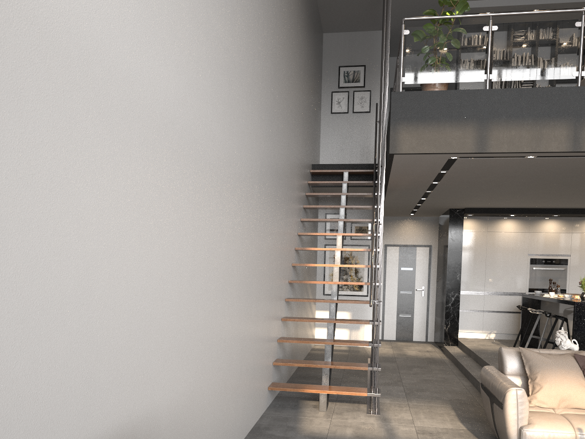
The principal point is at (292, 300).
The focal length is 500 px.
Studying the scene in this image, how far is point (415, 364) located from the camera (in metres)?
7.97

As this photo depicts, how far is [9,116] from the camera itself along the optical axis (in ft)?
4.68

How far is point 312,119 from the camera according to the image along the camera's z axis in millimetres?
8270

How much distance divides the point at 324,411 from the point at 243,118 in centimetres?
298

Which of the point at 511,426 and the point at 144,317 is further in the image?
the point at 511,426

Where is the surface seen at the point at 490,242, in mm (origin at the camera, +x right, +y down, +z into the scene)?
(3711, -1092, 9374)

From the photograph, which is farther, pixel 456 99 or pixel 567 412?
pixel 456 99

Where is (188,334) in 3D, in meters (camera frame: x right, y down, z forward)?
(-0.60, 0.20, 2.91)

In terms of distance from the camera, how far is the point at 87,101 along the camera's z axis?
5.93 feet

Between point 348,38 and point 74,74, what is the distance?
894 cm

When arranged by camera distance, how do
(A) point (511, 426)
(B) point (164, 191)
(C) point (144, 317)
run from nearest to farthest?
(C) point (144, 317) → (B) point (164, 191) → (A) point (511, 426)

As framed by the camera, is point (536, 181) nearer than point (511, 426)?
No

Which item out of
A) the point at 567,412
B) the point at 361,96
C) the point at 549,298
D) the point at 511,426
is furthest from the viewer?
the point at 361,96

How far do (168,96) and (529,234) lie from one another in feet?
27.6

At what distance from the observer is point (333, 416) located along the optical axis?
5041mm

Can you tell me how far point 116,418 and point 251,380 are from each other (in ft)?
8.15

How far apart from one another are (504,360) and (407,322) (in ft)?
20.6

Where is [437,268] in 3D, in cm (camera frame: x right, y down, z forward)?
(305, -67, 1054)

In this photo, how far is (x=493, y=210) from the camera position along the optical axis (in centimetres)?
891

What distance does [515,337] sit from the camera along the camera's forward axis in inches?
371

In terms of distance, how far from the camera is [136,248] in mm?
2222

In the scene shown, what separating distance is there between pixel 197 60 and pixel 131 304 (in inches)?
62.7

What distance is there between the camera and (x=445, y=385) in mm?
6564
